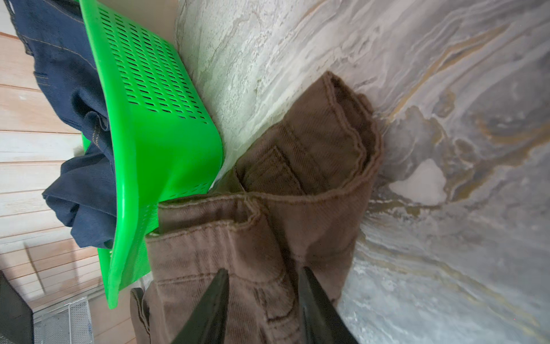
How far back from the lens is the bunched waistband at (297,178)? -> about 12.5 cm
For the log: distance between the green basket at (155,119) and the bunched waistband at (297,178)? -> about 11.2 cm
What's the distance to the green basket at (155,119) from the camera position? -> about 14.3 cm
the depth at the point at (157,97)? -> about 16.0 cm
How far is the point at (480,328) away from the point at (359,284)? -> about 4.9 cm
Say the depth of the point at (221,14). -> about 18.5 cm
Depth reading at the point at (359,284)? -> about 11.6 cm
